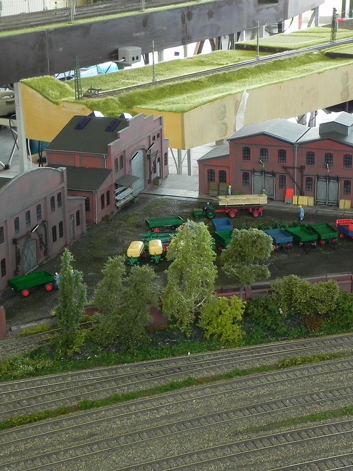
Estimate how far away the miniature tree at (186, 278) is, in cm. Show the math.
Opposite edges: (199, 222), (185, 335)
Real span ≈ 12.0 cm
Span in pixels = √((199 − 185)² + (335 − 222)²) = 114 px
Focal length ≈ 1050 px
Depth = focal length × real span / span in pixels = 1050 × 12.0 / 114 = 110.5 cm
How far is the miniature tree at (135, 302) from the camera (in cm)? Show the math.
Opposite edges: (148, 265), (127, 349)
Real span ≈ 9.0 cm
Span in pixels = √((148 − 127)² + (349 − 265)²) = 87 px
Depth = focal length × real span / span in pixels = 1050 × 9.0 / 87 = 108.6 cm
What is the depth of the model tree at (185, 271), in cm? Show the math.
Opposite edges: (199, 222), (185, 335)
Real span ≈ 12.0 cm
Span in pixels = √((199 − 185)² + (335 − 222)²) = 114 px
Depth = focal length × real span / span in pixels = 1050 × 12.0 / 114 = 110.5 cm
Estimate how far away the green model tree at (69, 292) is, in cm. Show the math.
Opposite edges: (68, 249), (62, 334)
Real span ≈ 8.7 cm
Span in pixels = √((68 − 62)² + (334 − 249)²) = 85 px
Depth = focal length × real span / span in pixels = 1050 × 8.7 / 85 = 107.5 cm
